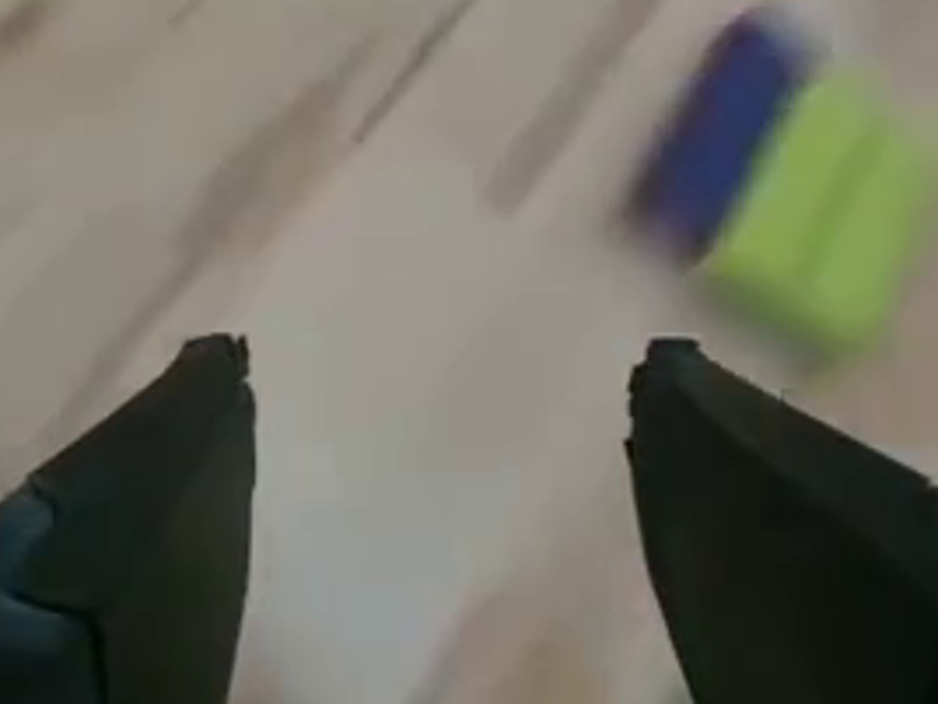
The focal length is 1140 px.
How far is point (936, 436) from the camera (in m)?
0.322
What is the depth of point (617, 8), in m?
0.332
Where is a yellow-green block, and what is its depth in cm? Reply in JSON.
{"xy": [873, 243], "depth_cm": 31.8}
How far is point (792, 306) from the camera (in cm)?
30.6
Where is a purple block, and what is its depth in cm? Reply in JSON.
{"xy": [757, 68], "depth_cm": 32.3}
